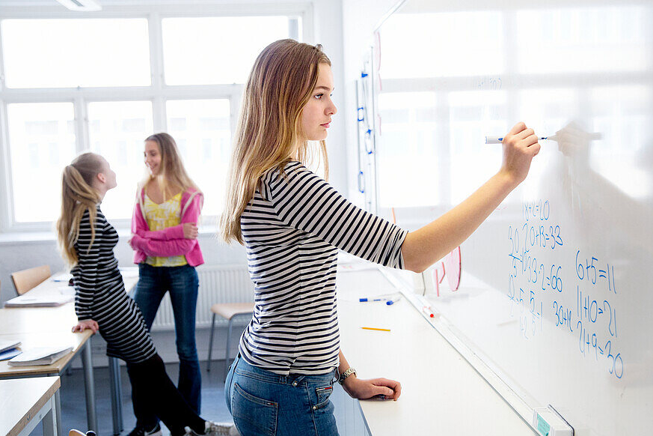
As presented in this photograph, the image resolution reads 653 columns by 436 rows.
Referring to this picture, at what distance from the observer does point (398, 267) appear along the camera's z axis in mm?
1141

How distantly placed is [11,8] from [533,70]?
4.65 m

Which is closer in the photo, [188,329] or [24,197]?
[188,329]

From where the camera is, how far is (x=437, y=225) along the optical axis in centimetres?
110

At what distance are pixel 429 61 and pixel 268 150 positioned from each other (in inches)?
41.3

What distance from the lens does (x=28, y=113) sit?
497 centimetres

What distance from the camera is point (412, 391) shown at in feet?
5.20

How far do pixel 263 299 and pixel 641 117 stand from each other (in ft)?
2.43

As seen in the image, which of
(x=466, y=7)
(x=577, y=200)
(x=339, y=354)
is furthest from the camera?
(x=466, y=7)

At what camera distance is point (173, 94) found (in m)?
4.96

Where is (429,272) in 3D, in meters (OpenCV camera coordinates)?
(0.38, 0.20, 2.29)

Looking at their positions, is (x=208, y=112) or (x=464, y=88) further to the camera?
(x=208, y=112)

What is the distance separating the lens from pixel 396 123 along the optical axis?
8.74 feet

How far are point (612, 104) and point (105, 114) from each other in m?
4.60

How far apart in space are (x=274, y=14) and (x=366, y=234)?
4.23 m

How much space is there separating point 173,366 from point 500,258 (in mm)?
3689

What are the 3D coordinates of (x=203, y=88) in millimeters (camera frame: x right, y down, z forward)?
(-948, -999, 4959)

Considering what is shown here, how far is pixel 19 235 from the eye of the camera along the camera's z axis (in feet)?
16.0

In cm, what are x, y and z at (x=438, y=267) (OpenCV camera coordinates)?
(39, 17, 218)

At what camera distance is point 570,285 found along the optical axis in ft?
3.80

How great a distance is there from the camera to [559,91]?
117cm

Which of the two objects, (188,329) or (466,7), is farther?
(188,329)

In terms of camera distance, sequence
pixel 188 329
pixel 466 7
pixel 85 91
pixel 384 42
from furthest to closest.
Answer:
pixel 85 91 → pixel 188 329 → pixel 384 42 → pixel 466 7
